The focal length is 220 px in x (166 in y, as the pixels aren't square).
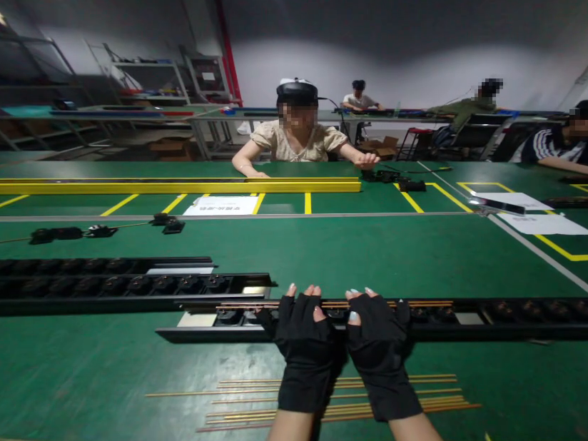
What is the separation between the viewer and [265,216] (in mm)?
741

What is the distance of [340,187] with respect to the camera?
0.827 m

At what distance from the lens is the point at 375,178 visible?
96.4 cm

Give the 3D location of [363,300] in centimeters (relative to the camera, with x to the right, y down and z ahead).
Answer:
(10.9, 16.3, 34.6)

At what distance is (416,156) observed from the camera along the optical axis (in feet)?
10.855

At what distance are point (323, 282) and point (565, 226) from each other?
810 mm

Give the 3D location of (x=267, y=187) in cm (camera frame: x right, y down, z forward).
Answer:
(-9.5, -16.4, 84.3)

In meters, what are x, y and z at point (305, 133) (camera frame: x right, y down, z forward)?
(0.062, -0.598, 1.105)

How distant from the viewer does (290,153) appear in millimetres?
1183

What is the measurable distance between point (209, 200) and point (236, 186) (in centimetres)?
11.6

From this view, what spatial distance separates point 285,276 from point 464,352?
354mm

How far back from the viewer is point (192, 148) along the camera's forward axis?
354.9 cm

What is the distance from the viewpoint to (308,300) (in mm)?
351

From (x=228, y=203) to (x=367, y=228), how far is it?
1.602 ft

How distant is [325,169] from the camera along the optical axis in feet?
3.628

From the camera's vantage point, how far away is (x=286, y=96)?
35.55 inches
